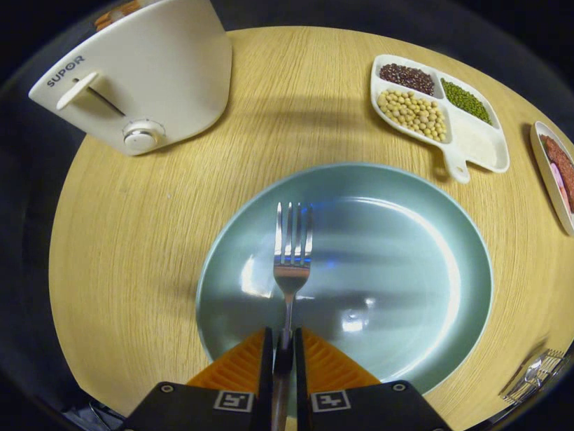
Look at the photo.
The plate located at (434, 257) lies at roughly fourteen centimetres from the camera.
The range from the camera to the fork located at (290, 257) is fifteen centimetres.
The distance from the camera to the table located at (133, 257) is seventeen centimetres.
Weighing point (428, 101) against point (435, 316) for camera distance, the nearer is point (435, 316).
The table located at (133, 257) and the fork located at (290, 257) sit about fourteen centimetres from each other.
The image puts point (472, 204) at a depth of fifteen centimetres.
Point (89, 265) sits seventeen centimetres from the camera.
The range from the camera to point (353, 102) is nineteen centimetres.
